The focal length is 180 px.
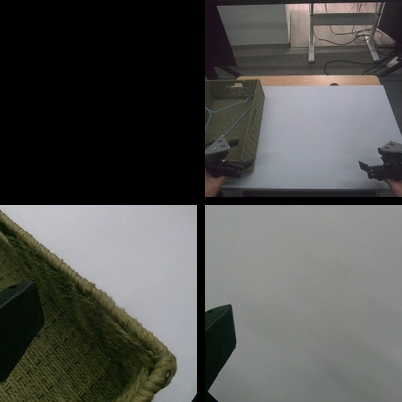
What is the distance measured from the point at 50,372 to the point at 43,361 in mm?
13

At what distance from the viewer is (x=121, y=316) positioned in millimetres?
84

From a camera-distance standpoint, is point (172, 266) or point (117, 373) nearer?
point (117, 373)

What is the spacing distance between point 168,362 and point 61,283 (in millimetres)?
84

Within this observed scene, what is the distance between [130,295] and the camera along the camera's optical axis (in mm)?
235

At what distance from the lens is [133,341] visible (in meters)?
0.086

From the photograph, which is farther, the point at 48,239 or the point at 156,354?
the point at 48,239

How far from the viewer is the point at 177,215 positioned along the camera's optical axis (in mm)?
338

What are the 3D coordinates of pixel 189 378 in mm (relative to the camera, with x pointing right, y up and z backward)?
(97, -80, -178)

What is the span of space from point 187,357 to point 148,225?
243mm

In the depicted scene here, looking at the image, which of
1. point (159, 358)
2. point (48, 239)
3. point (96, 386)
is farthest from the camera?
point (48, 239)

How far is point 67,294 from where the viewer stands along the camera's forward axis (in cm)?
13.0

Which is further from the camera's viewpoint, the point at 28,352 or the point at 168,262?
the point at 168,262

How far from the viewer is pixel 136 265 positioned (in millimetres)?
264

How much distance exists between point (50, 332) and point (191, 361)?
0.530 feet

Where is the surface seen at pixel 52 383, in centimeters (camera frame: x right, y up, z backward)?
(-4.3, -7.8, -17.8)

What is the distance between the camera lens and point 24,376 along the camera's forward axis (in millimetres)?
182

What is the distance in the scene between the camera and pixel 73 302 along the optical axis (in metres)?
0.132

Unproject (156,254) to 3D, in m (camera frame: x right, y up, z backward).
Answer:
(0.094, 0.079, -0.277)

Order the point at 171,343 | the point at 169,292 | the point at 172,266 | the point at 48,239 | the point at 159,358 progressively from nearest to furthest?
the point at 159,358, the point at 171,343, the point at 169,292, the point at 172,266, the point at 48,239

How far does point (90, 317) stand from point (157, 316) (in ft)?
0.401

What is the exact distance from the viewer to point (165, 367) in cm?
6.9

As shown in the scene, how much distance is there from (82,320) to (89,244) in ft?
0.555
